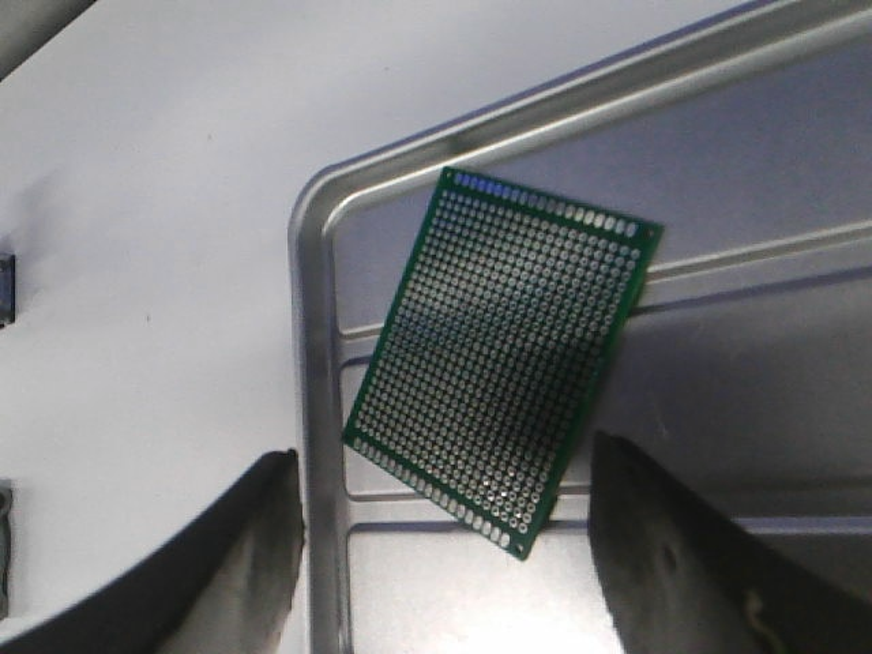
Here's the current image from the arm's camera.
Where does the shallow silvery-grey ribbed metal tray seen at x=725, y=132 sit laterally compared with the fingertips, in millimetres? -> Right by 58 millimeters
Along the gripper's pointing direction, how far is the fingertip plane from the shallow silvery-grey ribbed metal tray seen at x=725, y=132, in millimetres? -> 47 millimeters
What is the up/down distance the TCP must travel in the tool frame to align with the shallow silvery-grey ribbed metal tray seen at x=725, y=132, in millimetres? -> Up by 56 millimeters
